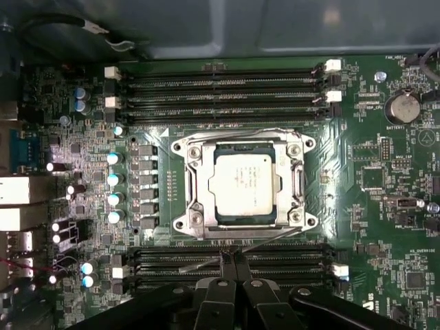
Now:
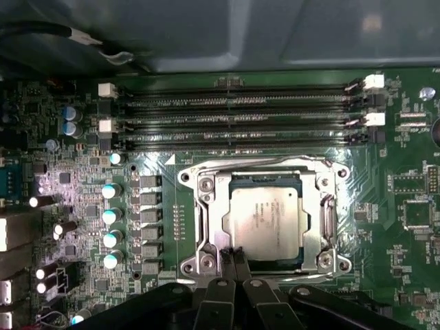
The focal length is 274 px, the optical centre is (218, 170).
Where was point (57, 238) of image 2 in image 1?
[69, 198]
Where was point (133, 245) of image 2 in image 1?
[133, 205]
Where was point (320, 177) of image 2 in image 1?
[290, 146]
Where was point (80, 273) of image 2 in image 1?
[88, 229]
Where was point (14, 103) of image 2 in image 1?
[32, 85]
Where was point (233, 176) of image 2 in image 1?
[217, 145]
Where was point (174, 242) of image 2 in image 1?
[168, 202]
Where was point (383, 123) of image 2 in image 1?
[339, 99]
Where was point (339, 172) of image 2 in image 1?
[306, 142]
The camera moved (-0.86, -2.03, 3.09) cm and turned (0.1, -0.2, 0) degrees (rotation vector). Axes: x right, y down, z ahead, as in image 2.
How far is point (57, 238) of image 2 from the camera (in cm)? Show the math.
Same point in image 1: (69, 198)
Lens distortion: small
Corrected for the turn = (69, 198) rotated by (-0.1, 0.2, 0) degrees = (70, 198)
Shift in y = 198 - 238 = -40 px
Pixels from centre = 198 - 170 = 28 px
Depth = (focal length * move down - pixels from centre * move ahead) / shift = (274 * (-2.03) - 28 * 3.09) / (-40) = (-556.22 - 86.52) / (-40) = -642.74 / (-40) = 16.1 cm
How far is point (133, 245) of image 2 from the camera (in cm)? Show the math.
Same point in image 1: (133, 205)
Lens distortion: small
Corrected for the turn = (133, 205) rotated by (-0.1, 0.2, 0) degrees = (134, 205)
Shift in y = 205 - 245 = -40 px
Pixels from centre = 205 - 170 = 35 px
Depth = (focal length * move down - pixels from centre * move ahead) / shift = (274 * (-2.03) - 35 * 3.09) / (-40) = (-556.22 - 108.15) / (-40) = -664.37 / (-40) = 16.6 cm
